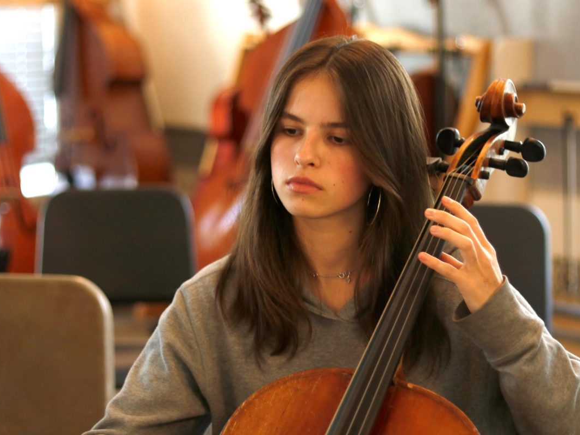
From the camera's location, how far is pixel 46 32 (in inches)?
335

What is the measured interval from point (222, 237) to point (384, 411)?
2.85 m

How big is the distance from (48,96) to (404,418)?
6804 millimetres

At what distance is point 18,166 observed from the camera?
221 inches

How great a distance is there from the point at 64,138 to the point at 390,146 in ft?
18.8

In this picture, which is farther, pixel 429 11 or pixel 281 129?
pixel 429 11

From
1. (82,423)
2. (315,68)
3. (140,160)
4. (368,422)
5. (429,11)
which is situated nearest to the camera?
(368,422)

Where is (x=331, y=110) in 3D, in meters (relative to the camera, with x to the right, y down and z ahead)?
(0.05, -0.13, 2.21)

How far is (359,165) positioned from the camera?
223 cm

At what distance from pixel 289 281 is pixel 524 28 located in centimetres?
385

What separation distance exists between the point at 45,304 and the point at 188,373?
762mm

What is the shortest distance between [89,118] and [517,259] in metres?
4.66

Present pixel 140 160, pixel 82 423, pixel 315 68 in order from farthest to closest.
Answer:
1. pixel 140 160
2. pixel 82 423
3. pixel 315 68

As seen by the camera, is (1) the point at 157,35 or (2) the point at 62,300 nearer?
(2) the point at 62,300

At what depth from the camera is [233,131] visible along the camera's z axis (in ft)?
19.3

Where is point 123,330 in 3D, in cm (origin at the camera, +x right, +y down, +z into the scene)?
(-59, 40, 620)

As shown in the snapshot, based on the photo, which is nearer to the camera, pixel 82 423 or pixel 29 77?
pixel 82 423

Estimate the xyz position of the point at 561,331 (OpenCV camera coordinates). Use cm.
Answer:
(87, 36, 559)

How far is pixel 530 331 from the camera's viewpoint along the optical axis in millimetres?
2058

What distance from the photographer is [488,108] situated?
7.51 feet

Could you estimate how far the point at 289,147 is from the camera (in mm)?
2250

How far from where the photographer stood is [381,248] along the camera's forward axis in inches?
92.0

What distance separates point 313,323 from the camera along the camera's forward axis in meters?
2.35
